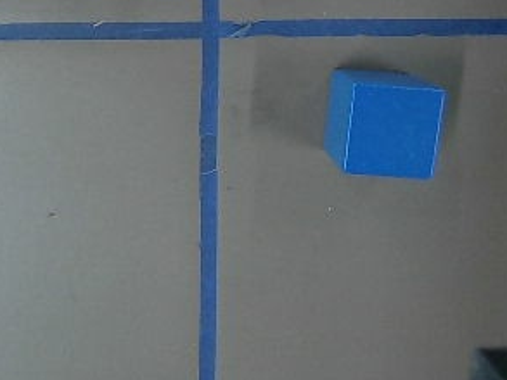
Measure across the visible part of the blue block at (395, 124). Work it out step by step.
Actual span ≈ 6.2 cm
Opposite edges: (327, 119), (440, 128)
Span in the image = √((440 - 327)² + (128 - 119)²) = 113 px
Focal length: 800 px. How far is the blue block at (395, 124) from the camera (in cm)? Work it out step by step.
Distance = focal length · actual span / span in the image = 800 · 6.2 / 113 = 43.9 cm
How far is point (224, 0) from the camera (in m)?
0.46
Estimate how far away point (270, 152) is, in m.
0.47
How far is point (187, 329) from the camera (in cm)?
49.0
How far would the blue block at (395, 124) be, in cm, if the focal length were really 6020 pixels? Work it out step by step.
Distance = focal length · actual span / span in the image = 6020 · 6.2 / 113 = 330.3 cm
